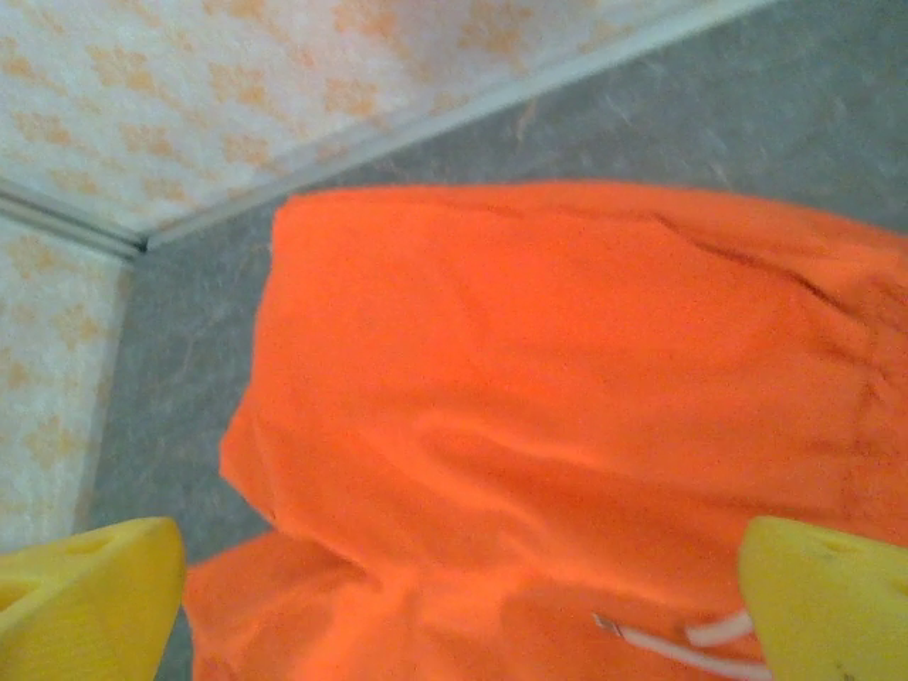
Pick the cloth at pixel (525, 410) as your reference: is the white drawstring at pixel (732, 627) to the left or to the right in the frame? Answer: Right
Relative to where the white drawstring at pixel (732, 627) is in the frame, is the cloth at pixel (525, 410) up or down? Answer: Up
